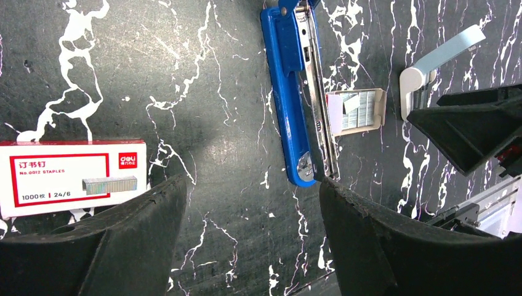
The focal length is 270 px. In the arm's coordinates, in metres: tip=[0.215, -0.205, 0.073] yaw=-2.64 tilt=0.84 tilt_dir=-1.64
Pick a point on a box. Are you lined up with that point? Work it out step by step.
Box: pixel (60, 176)
Going straight down, the gripper lands at: (211, 160)
Error right in the image ~ -0.090 m
Error up in the image ~ 0.006 m (as if seen from straight overhead; perspective puts the point's pixel below the landing spot)
Image right, in the arm's axes = (cos(yaw), sin(yaw)) = (cos(-2.64), sin(-2.64)) = (-0.877, -0.481)
Image up, in the arm's axes = (-sin(yaw), cos(yaw)) = (0.481, -0.877)
Move = error right * image right + error up * image up = -0.090 * (-0.877, -0.481) + 0.006 * (0.481, -0.877) = (0.082, 0.038) m
Goal = tip + move = (0.215, -0.205) + (0.082, 0.038) = (0.297, -0.167) m
Length of the move = sqrt(0.082**2 + 0.038**2) = 0.090 m
Lined up (within 0.02 m)? 0.090 >= 0.02, so no
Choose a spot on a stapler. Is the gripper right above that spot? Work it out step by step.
Stapler: pixel (289, 26)
Going straight down, the gripper lands at: (211, 160)
Error right in the image ~ 0.051 m
Error up in the image ~ 0.095 m
Image right, in the arm's axes = (cos(yaw), sin(yaw)) = (cos(-2.64), sin(-2.64)) = (-0.877, -0.481)
Image up, in the arm's axes = (-sin(yaw), cos(yaw)) = (0.481, -0.877)
Move = error right * image right + error up * image up = 0.051 * (-0.877, -0.481) + 0.095 * (0.481, -0.877) = (0.001, -0.108) m
Goal = tip + move = (0.215, -0.205) + (0.001, -0.108) = (0.216, -0.313) m
Length of the move = sqrt(0.001**2 + (-0.108)**2) = 0.108 m
Lined up (within 0.02 m)? 0.108 >= 0.02, so no
